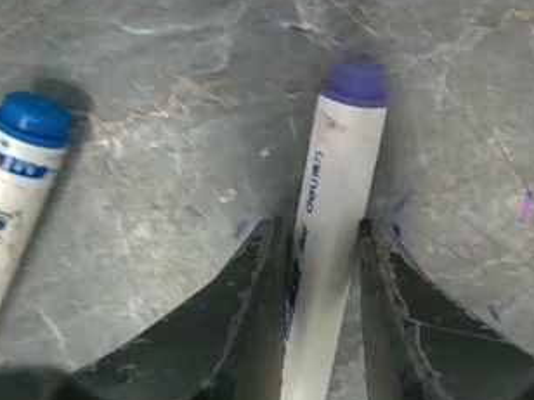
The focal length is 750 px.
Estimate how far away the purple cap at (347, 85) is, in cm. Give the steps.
Real size ≈ 1.1 cm
Endpoints: (325, 85), (384, 85)
Size in the image = 384 − 325 = 59 px
Distance from the camera = focal length × real size ÷ size in the image = 750 × 1.1 ÷ 59 = 14.0 cm
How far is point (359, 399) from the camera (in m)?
0.161
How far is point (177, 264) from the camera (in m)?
0.156
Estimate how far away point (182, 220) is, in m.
0.154
